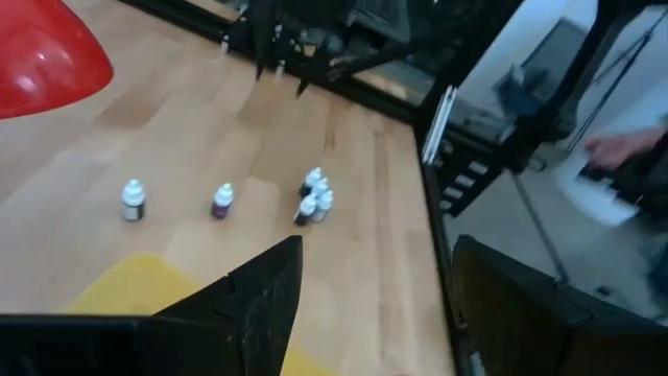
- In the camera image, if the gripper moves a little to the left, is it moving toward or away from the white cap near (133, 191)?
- Toward.
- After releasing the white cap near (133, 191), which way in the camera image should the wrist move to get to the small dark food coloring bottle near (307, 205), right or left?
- Right.
